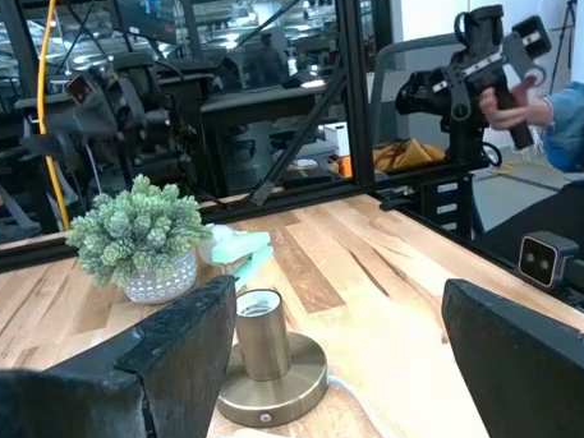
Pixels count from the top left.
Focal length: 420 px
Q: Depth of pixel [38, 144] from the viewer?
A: 0.567 m.
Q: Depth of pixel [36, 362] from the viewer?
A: 0.402 m.
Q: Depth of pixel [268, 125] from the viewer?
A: 1.051 m.
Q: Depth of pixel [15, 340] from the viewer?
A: 0.447 m.
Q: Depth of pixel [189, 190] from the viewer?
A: 0.731 m.
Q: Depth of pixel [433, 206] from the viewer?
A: 0.810 m.
